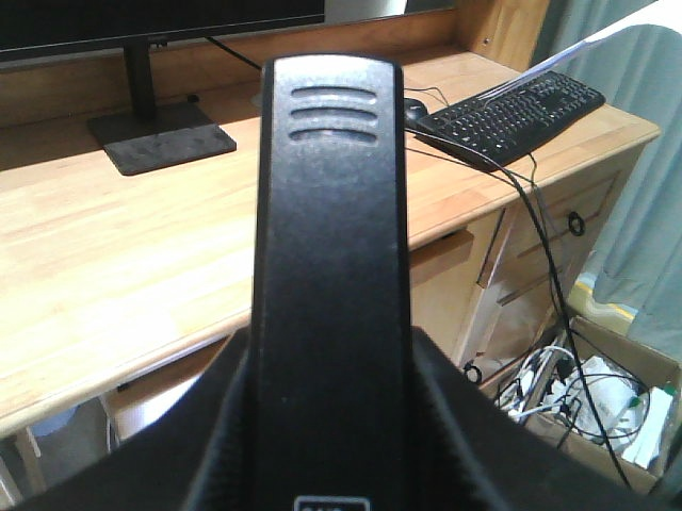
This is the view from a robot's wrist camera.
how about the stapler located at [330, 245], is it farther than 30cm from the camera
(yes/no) No.
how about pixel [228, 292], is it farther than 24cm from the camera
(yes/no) Yes.
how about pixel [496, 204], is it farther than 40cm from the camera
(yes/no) Yes.
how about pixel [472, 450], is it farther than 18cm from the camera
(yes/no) No.
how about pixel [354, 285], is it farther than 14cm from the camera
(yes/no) No.
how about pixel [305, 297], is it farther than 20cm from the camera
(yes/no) No.
